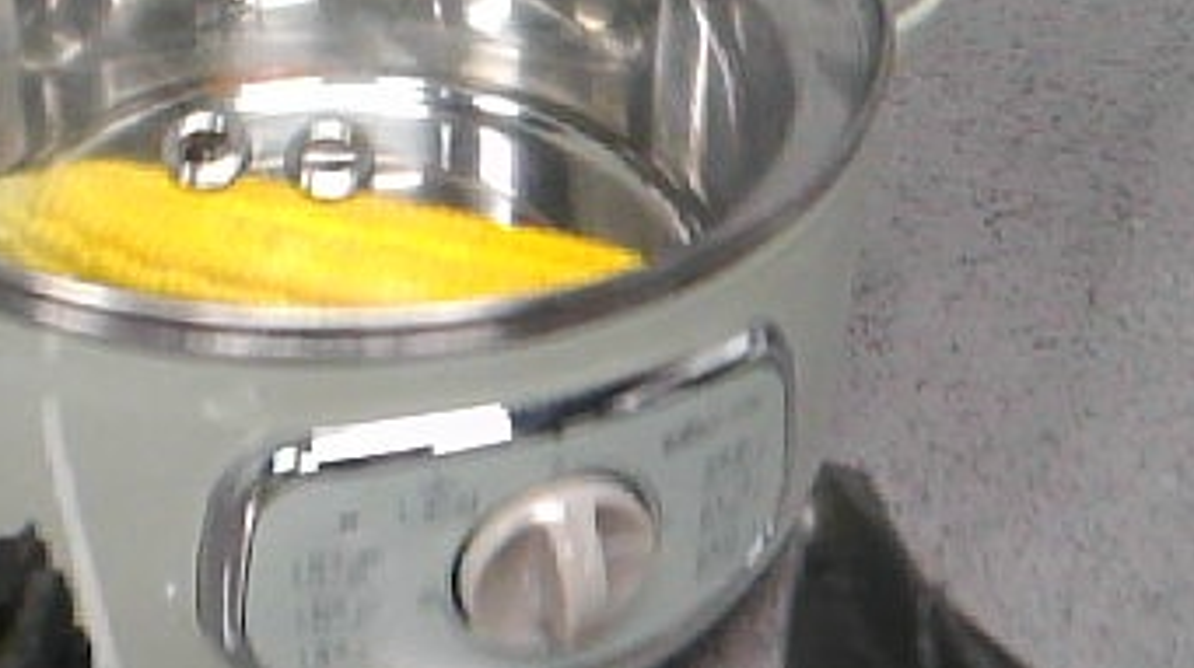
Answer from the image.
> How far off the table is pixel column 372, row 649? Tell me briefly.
Relative to the table, the height of pixel column 372, row 649 is 0.069 metres.
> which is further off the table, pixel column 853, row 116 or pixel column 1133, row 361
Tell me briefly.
Of pixel column 853, row 116 and pixel column 1133, row 361, pixel column 853, row 116 is higher.
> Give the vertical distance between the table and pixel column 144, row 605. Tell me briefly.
Pixel column 144, row 605 is 0.070 metres above the table.
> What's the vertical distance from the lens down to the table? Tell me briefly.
The camera is 0.320 metres above the table.
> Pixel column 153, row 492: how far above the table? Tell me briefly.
Pixel column 153, row 492 is 0.101 metres above the table.
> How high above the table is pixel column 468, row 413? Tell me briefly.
Relative to the table, the height of pixel column 468, row 413 is 0.118 metres.
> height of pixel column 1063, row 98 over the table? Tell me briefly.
Measured up from the table, pixel column 1063, row 98 is at 0.000 metres.
